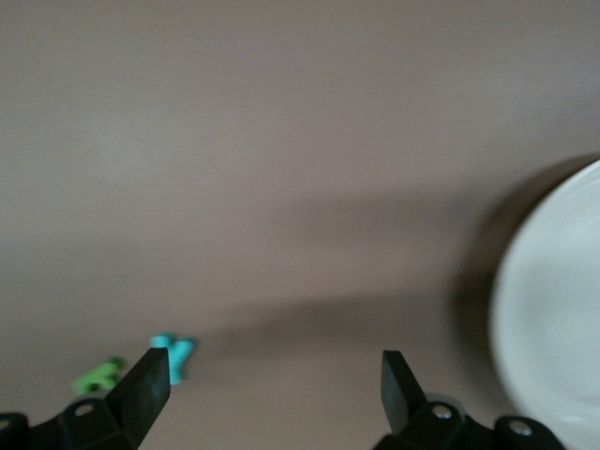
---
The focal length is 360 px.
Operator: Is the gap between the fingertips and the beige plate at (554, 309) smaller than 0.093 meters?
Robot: No.
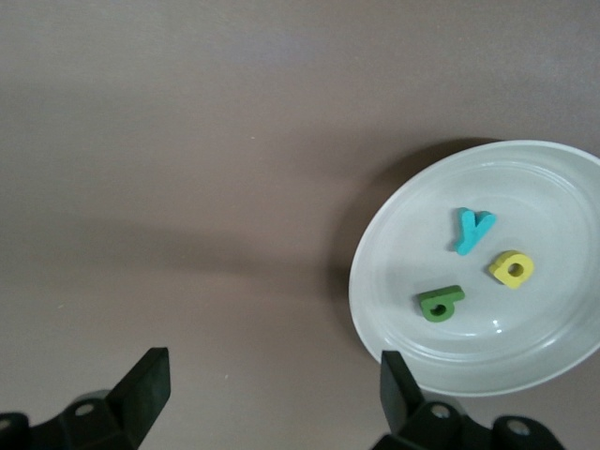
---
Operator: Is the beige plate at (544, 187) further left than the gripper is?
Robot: No.
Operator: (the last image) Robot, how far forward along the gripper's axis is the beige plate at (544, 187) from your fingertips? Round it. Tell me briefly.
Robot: The beige plate at (544, 187): 0.08 meters.
